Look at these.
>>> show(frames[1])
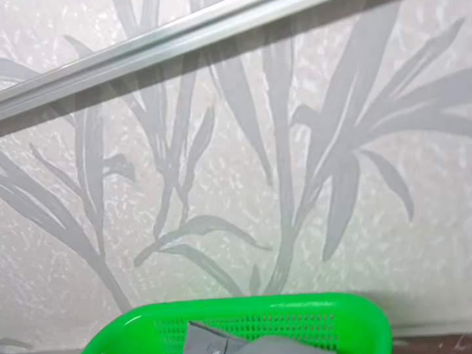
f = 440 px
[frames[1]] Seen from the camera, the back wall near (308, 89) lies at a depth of 47.6 cm.
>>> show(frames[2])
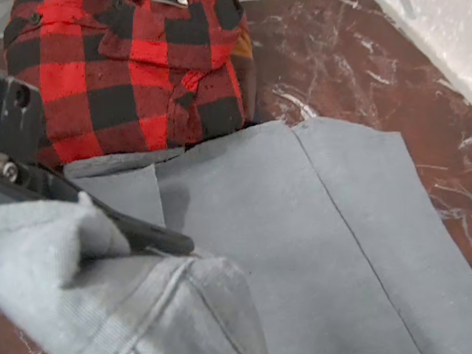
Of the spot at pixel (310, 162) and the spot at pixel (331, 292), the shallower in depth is the spot at pixel (331, 292).
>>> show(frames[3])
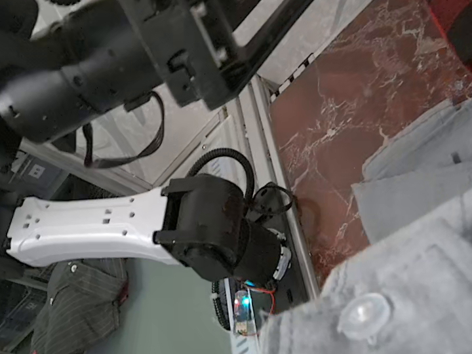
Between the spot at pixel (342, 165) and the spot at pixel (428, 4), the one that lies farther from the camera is the spot at pixel (342, 165).
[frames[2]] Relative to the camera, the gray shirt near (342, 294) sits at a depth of 35.5 cm.
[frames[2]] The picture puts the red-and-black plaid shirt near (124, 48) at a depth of 41.5 cm.
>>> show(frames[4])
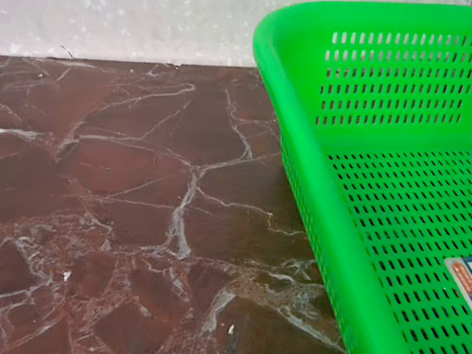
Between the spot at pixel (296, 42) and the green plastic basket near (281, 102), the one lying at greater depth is the spot at pixel (296, 42).
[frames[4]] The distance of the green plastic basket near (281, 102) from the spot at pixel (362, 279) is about 10.7 cm.
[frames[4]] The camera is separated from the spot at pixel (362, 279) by 15.4 cm.
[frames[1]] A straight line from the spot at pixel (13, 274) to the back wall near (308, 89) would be 57.4 cm long.
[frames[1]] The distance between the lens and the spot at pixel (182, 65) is 50.6 cm.
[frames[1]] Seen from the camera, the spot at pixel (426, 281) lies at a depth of 52.3 cm.
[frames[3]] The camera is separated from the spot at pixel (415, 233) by 9.6 cm.
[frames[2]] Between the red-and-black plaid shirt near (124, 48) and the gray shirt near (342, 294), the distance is 28.1 cm.
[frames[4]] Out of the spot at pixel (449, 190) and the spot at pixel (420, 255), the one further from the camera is the spot at pixel (449, 190).
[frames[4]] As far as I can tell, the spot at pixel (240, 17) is 46.9 cm from the camera.
